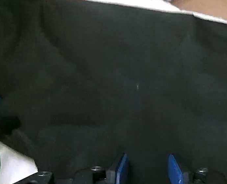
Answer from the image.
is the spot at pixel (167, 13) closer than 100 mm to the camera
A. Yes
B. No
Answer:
B
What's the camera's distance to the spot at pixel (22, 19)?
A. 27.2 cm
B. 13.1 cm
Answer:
A
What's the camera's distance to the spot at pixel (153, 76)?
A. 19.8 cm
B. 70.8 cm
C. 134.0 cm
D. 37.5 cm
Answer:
A
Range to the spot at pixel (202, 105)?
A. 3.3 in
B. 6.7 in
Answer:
B
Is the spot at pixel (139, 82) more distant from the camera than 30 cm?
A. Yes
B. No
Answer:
B
